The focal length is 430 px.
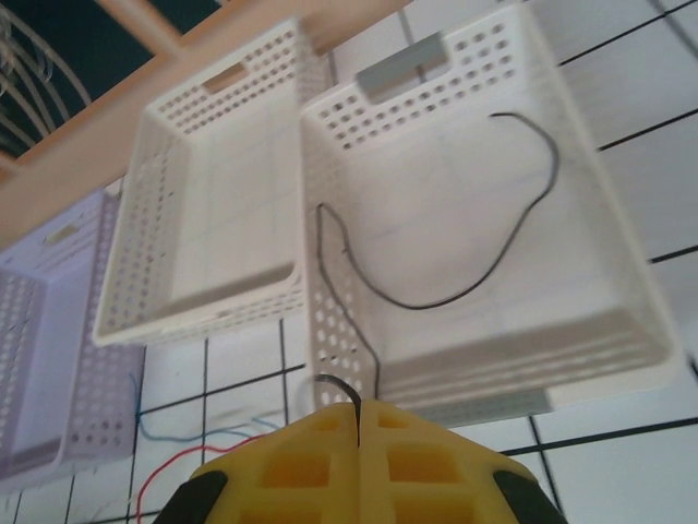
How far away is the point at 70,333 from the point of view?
23.51 inches

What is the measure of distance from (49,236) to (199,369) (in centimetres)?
33.4

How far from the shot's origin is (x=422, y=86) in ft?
1.258

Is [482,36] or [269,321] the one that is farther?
[269,321]

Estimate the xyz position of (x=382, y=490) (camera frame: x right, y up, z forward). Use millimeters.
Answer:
(5, -31, 59)

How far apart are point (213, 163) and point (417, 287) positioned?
36.1 centimetres

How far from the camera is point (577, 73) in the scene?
37.0 centimetres

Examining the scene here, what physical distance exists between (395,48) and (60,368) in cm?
59.6

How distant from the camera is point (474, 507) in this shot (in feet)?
0.188

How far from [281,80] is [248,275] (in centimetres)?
25.6

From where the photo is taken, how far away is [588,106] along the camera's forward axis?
0.354 meters

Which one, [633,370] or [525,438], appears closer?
[633,370]

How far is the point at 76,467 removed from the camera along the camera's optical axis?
43.9 centimetres

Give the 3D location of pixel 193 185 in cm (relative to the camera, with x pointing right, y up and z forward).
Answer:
(-21.1, 11.1, 58.5)

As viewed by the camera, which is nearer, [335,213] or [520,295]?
[520,295]

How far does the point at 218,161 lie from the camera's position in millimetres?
577

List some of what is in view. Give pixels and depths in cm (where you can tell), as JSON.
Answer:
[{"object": "black cable", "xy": [513, 234]}, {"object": "small white basket", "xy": [611, 360], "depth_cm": 27.3}]

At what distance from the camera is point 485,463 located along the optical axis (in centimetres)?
6.5
